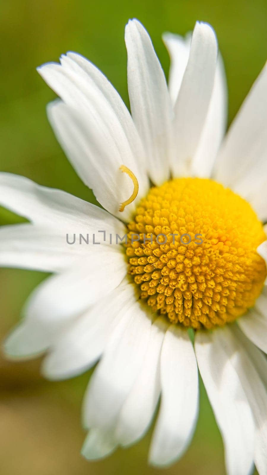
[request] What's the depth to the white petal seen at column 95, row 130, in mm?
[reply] Around 62 mm.
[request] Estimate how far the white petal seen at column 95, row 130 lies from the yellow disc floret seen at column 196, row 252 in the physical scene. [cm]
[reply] They're about 1.7 cm apart.
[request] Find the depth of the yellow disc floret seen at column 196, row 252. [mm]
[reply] That's 69 mm.
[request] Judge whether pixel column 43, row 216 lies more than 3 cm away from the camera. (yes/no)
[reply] yes
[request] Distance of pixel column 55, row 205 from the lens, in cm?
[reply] Around 6.3 cm.
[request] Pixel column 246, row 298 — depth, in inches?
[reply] 2.8 in, roughly.
